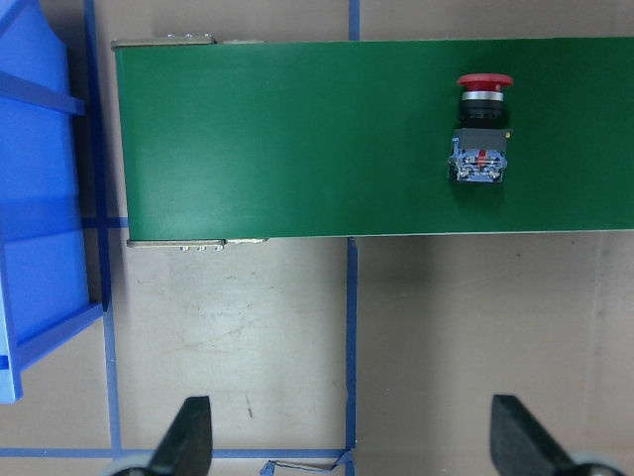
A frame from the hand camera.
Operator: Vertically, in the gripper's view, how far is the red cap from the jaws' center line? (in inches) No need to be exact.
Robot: 6 inches up.
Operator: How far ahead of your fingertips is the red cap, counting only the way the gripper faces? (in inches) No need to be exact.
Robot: Approximately 8 inches.
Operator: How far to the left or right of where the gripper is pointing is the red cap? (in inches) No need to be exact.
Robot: 4 inches to the right.
